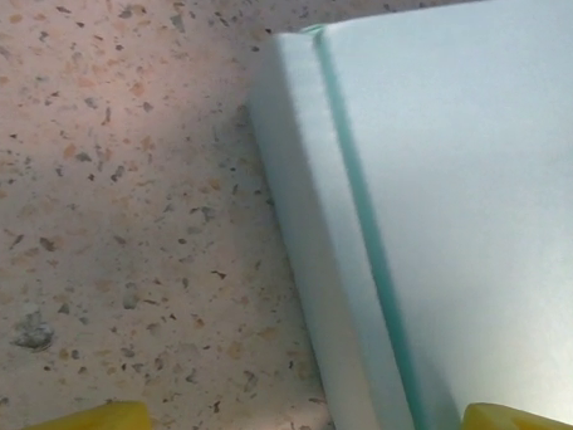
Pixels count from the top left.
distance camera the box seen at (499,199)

9.8 centimetres

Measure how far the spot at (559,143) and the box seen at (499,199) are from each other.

2.0 centimetres

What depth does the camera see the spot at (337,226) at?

8.8 centimetres

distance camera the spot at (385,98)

9.4 centimetres

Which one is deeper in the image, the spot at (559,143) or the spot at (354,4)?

the spot at (354,4)

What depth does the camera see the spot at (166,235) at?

11.8 centimetres

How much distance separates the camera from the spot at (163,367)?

11.4 centimetres

